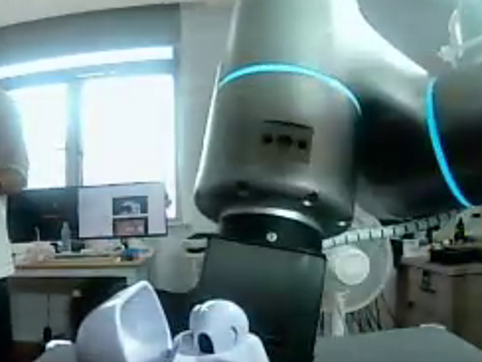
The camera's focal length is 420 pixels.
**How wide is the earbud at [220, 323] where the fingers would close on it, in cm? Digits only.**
1.4

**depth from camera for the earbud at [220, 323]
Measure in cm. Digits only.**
10.0

